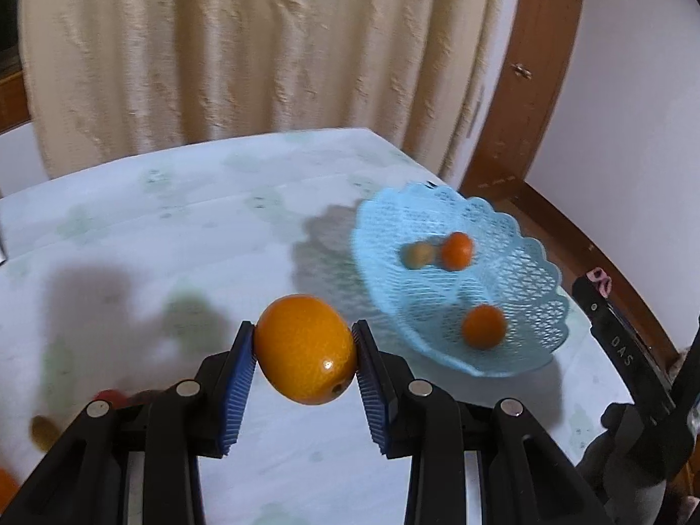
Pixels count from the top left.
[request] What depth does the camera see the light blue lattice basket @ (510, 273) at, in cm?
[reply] 27.7
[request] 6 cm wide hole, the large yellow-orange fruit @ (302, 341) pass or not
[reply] yes
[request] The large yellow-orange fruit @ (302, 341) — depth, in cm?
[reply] 9.8
